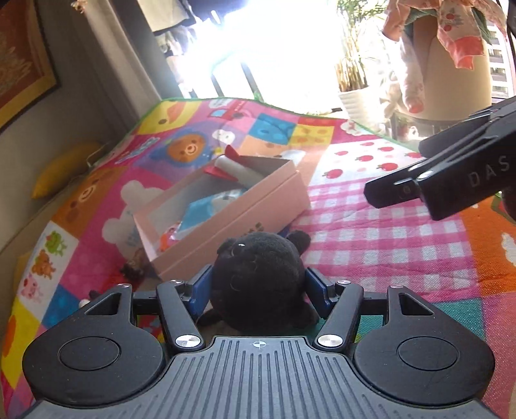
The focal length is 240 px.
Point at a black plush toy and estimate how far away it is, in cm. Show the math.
Pixel: (258, 274)
Opposite edges: (211, 284), (304, 282)
Size in pixels = √((304 - 211)² + (284 - 282)²) = 93 px
True size ≈ 4.9 cm
Depth = focal length × true size / size in pixels = 240 × 4.9 / 93 = 12.6 cm
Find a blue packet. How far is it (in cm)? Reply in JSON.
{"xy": [206, 209], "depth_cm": 30.8}
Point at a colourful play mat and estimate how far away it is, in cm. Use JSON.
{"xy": [370, 225], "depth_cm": 23.2}
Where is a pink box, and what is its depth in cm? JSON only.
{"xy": [232, 222], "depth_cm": 24.9}
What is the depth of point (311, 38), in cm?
148.9
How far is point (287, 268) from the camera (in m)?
0.12
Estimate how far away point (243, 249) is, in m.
0.13
